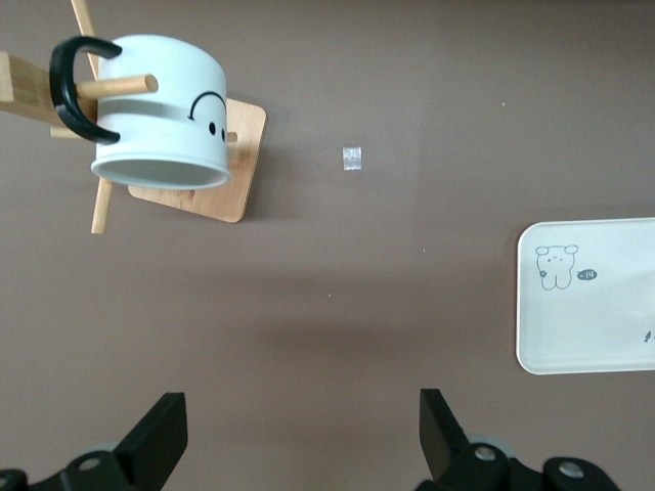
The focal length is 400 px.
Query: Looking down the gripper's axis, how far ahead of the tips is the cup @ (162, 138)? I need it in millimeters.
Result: 100mm.
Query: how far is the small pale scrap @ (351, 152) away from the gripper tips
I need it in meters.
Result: 0.426m.
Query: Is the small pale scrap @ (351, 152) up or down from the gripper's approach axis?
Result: Up.
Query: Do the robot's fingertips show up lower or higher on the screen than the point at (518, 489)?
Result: Higher.
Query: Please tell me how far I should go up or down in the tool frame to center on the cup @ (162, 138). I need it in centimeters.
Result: 12.6cm up.
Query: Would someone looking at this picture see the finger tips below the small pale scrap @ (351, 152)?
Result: Yes.
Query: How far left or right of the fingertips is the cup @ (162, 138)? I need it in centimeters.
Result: 9.8cm left.
